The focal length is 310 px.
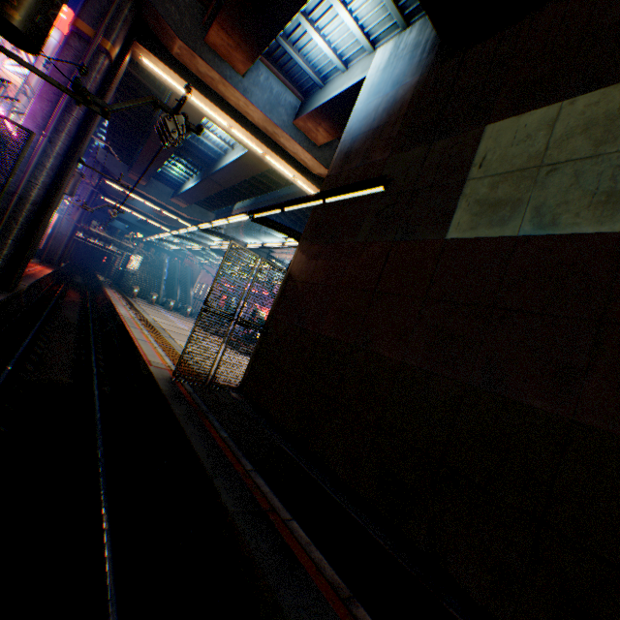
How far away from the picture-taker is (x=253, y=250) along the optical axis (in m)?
20.3

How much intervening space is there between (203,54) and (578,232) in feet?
55.9

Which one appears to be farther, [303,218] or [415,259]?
[303,218]

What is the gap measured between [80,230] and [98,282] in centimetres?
753

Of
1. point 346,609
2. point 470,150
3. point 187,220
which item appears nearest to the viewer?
point 346,609

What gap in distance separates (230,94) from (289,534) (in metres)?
18.9

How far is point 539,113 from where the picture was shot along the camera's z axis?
6.54 metres

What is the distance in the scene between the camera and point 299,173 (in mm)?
19984

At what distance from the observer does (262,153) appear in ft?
62.4

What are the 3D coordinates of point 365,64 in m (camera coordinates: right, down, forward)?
(2.42, -10.65, 13.45)

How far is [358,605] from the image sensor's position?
368 cm

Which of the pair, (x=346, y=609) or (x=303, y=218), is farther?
(x=303, y=218)

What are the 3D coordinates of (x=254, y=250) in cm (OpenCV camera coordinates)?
(-366, -391, 2036)

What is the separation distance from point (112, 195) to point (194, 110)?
39.8 meters

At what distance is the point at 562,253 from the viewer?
530 cm

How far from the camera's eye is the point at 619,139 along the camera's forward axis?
17.3 feet

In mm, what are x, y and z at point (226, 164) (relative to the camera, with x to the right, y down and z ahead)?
(-7066, -12294, 26141)

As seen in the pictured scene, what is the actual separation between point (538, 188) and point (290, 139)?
1502 cm

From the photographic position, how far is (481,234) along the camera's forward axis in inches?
257

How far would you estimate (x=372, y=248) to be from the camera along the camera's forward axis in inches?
350

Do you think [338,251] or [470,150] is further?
[338,251]

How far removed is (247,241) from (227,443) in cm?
4595

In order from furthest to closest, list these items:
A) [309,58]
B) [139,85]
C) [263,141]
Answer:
[139,85]
[263,141]
[309,58]
